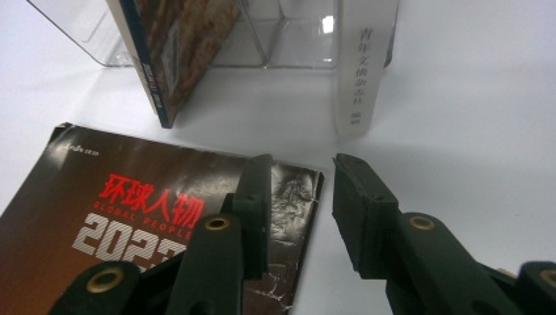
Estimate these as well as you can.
Q1. Find the distance between point (407,247) and the camera. I need it in cm. Tell me briefly.
A1. Roughly 6 centimeters from the viewpoint.

Q2. I'm trying to figure out if point (466,290) or point (62,74) is closer to the camera. Which? Answer in a sentence.
A2. That would be point (466,290).

Q3. How far is point (232,68) to point (466,290) in cm? Tell me briefly.
A3. 20 centimeters or so.

Q4. At what distance from the camera does point (150,156) appear in cm? Answer in a sentence.
A4. It's about 19 centimeters away.

Q5. Could you estimate how far point (232,68) is from the camera in cm? Tell me briefly.
A5. Around 21 centimeters.

Q6. Please give distance of point (266,46) from point (150,156). I need it in cm. Answer in a sentence.
A6. It comes to 11 centimeters.

Q7. What distance separates point (266,46) from the camera in cm? Tell me briefly.
A7. Roughly 21 centimeters.

Q8. I'm wondering how far point (62,74) is from point (407,247). I need it in cm. Tell me briefly.
A8. Around 32 centimeters.

